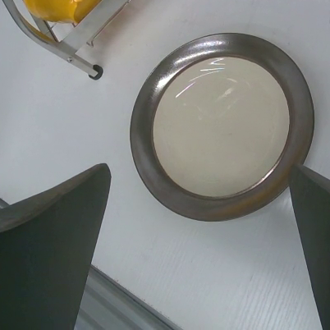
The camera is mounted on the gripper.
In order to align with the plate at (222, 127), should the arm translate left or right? right
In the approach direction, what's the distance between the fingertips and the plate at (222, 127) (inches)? 7.1
